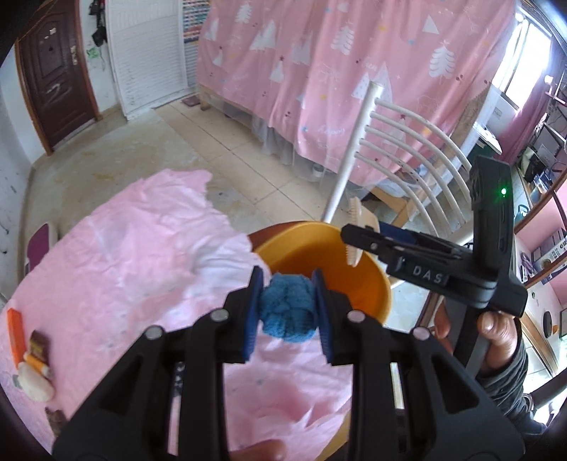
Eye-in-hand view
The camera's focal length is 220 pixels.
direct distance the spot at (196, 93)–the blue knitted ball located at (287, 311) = 106 inches.
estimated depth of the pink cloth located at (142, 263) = 7 inches.
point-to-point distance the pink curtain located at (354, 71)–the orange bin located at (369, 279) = 39 inches.
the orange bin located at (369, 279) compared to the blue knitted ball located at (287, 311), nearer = The blue knitted ball.
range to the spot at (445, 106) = 24 inches.
